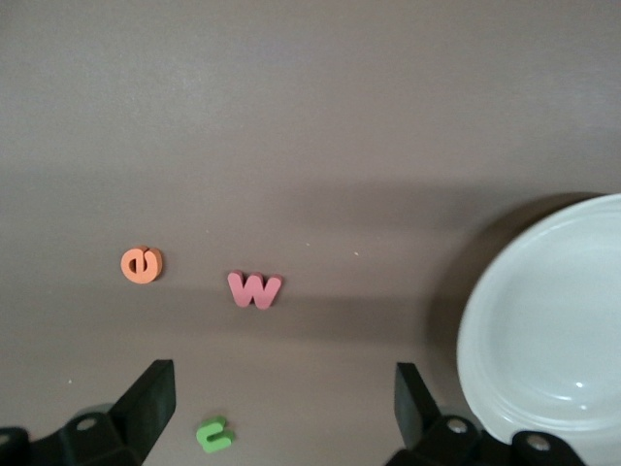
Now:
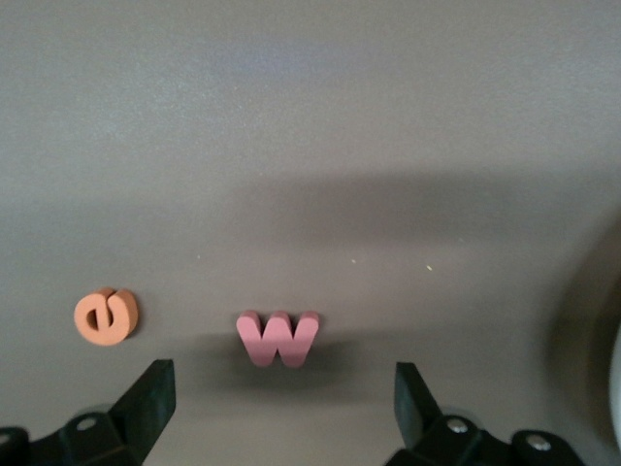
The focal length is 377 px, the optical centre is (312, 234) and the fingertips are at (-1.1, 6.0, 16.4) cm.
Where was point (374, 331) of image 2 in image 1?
[316, 292]
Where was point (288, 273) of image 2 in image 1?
[265, 248]
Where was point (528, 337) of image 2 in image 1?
[413, 310]
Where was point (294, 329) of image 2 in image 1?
[264, 285]
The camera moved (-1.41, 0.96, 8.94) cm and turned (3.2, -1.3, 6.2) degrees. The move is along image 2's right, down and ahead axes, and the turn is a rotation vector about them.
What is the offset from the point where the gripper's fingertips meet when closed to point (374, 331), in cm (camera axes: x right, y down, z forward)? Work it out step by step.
Same point in image 1: (316, 292)
Lens distortion: small
Corrected for the turn = (316, 292) rotated by (-3.2, 1.3, -6.2) degrees = (332, 313)
Parallax in x = 332 - 374 = -42 px
Pixels from centre = 332 - 312 = 20 px
Depth = (focal length * move right - pixels from centre * move ahead) / parallax = (377 * (-1.41) - 20 * 8.94) / (-42) = (-531.57 - 178.8) / (-42) = -710.37 / (-42) = 16.9 cm
Right of the camera = (x - centre x) * depth / focal length = (374 - 312) * 16.9 / 377 = 2.8 cm
Down from the camera = (y - centre y) * depth / focal length = (331 - 234) * 16.9 / 377 = 4.3 cm
From the fingertips = (right, down, depth) - fingertips = (2.8, 4.3, 16.9) - (-1.1, 6.0, 16.4) = (3.9, -1.7, 0.5) cm
Would the fingertips close on that exact spot? maybe
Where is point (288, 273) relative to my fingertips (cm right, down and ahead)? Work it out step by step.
Same point in image 1: (265, 248)
Lens distortion: small, but there's too little parallax to triangulate reliably
Estimated depth ≈ 16.9 cm
Right of the camera = (x - centre x) * depth / focal length = (288 - 312) * 16.9 / 377 = -1.1 cm
Down from the camera = (y - centre y) * depth / focal length = (273 - 234) * 16.9 / 377 = 1.7 cm
From the fingertips = (right, down, depth) - fingertips = (-1.1, 1.7, 16.9) - (-1.1, 6.0, 16.4) = (0.0, -4.3, 0.5) cm
Would the fingertips close on that exact spot? no
